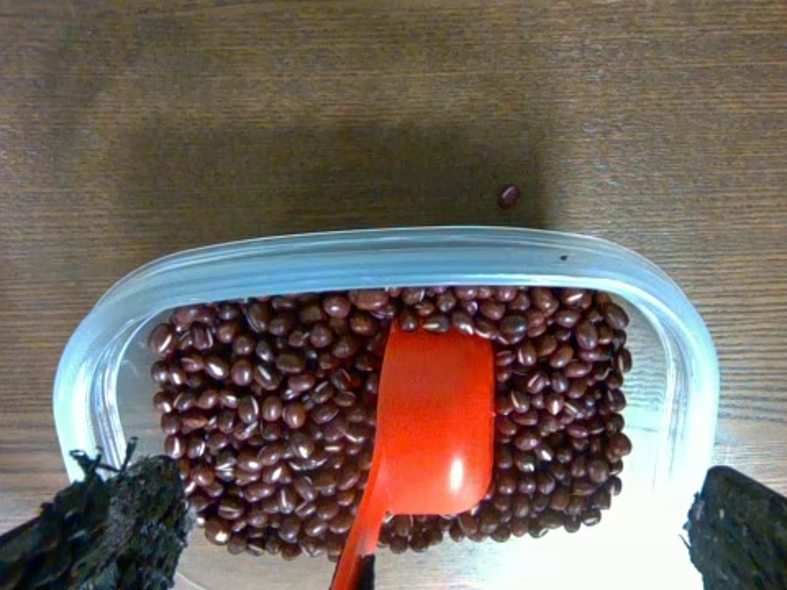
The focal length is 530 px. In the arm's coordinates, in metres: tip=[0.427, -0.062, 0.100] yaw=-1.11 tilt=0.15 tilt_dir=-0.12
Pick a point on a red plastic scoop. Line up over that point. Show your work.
Red plastic scoop: pixel (435, 433)
Going straight down, the gripper lands at: (432, 375)
Gap right in the image ≈ 0.001 m
Gap up in the image ≈ -0.014 m
Image right, in the arm's axes = (cos(yaw), sin(yaw)) = (cos(-1.11), sin(-1.11)) = (0.445, -0.896)
Image up, in the arm's axes = (-sin(yaw), cos(yaw)) = (0.896, 0.445)
Move = gap right × image right + gap up × image up = 0.001 × (0.445, -0.896) + (-0.014) × (0.896, 0.445) = (-0.012, -0.007) m
Goal = tip + move = (0.427, -0.062) + (-0.012, -0.007) = (0.415, -0.069) m
Length of the move = √((-0.012)² + (-0.007)²) = 0.014 m
Lined up before moving (within 0.02 m)? 0.014 < 0.02, so yes
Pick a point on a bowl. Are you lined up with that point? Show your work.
Bowl: pixel (627, 549)
Going straight down, the gripper lands at: (432, 375)
Gap right in the image ≈ 0.092 m
Gap up in the image ≈ -0.124 m
Image right, in the arm's axes = (cos(yaw), sin(yaw)) = (cos(-1.11), sin(-1.11)) = (0.445, -0.896)
Image up, in the arm's axes = (-sin(yaw), cos(yaw)) = (0.896, 0.445)
Move = gap right × image right + gap up × image up = 0.092 × (0.445, -0.896) + (-0.124) × (0.896, 0.445) = (-0.070, -0.138) m
Goal = tip + move = (0.427, -0.062) + (-0.070, -0.138) = (0.357, -0.200) m
Length of the move = √((-0.070)² + (-0.138)²) = 0.155 m
Lined up (within 0.02 m)? 0.155 ≥ 0.02, so no
